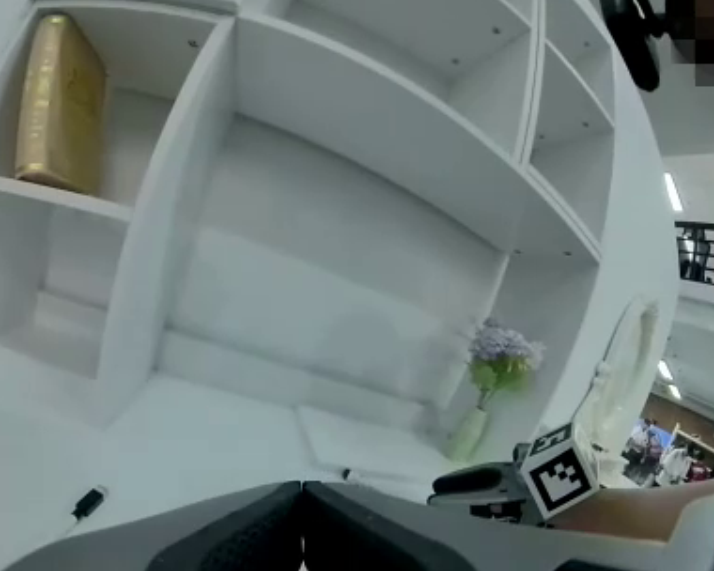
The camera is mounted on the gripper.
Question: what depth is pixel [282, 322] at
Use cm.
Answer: Roughly 53.9 cm from the viewpoint.

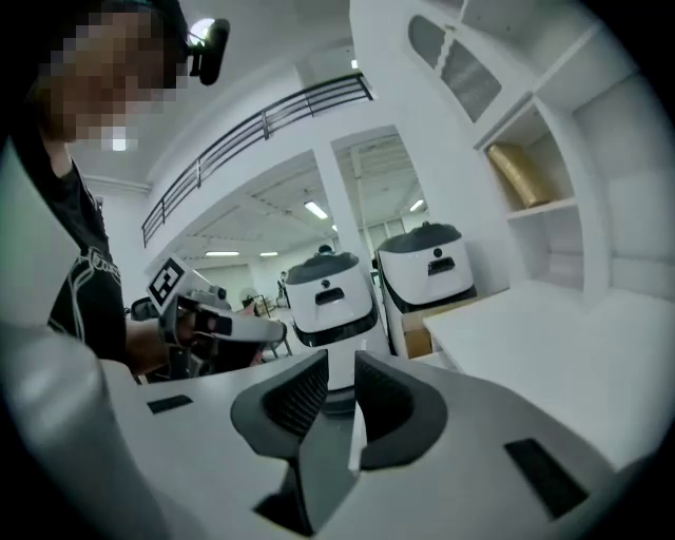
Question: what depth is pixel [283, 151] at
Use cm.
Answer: Roughly 160.9 cm from the viewpoint.

